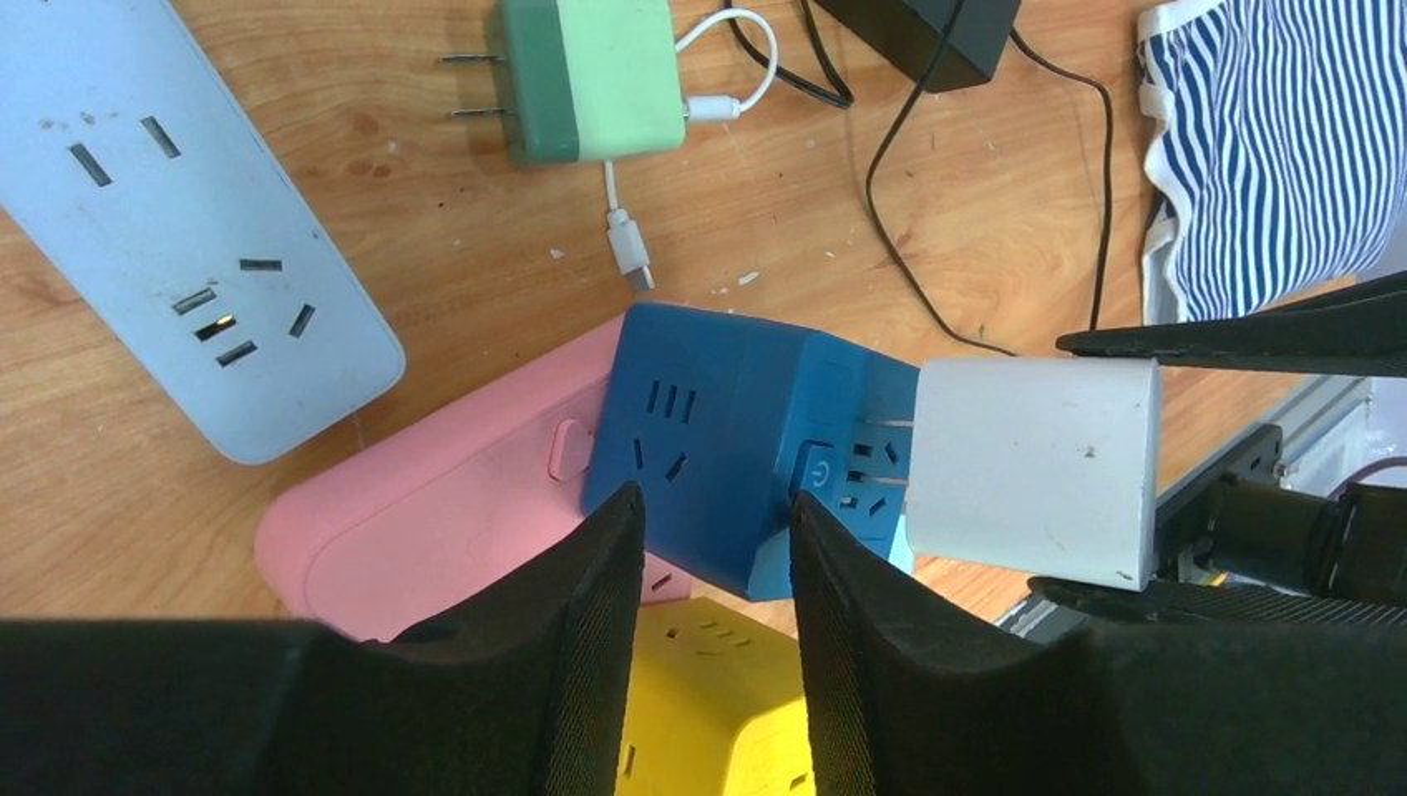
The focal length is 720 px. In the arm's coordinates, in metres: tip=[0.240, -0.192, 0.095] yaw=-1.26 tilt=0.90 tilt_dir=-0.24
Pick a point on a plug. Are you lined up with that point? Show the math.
Plug: pixel (759, 410)
Spot straight below the gripper: (698, 488)
Offset right in the image ≈ 0.009 m
Offset up in the image ≈ 0.017 m
Image right, in the arm's axes = (cos(yaw), sin(yaw)) = (cos(-1.26), sin(-1.26)) = (0.306, -0.952)
Image up, in the arm's axes = (-sin(yaw), cos(yaw)) = (0.952, 0.306)
Move = offset right * image right + offset up * image up = 0.009 * (0.306, -0.952) + 0.017 * (0.952, 0.306) = (0.019, -0.003) m
Target = tip + move = (0.240, -0.192) + (0.019, -0.003) = (0.259, -0.195) m
Length of the move = sqrt(0.019^2 + (-0.003)^2) = 0.019 m
Lined up (within 0.02 m)? 0.019 < 0.02, so yes
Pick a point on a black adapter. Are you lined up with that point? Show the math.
Black adapter: pixel (906, 33)
Spot straight below the gripper: (698, 488)
Offset right in the image ≈ 0.117 m
Offset up in the image ≈ 0.133 m
Image right, in the arm's axes = (cos(yaw), sin(yaw)) = (cos(-1.26), sin(-1.26)) = (0.306, -0.952)
Image up, in the arm's axes = (-sin(yaw), cos(yaw)) = (0.952, 0.306)
Move = offset right * image right + offset up * image up = 0.117 * (0.306, -0.952) + 0.133 * (0.952, 0.306) = (0.162, -0.071) m
Target = tip + move = (0.240, -0.192) + (0.162, -0.071) = (0.402, -0.263) m
Length of the move = sqrt(0.162^2 + (-0.071)^2) = 0.177 m
Lined up (within 0.02 m)? 0.177 >= 0.02, so no
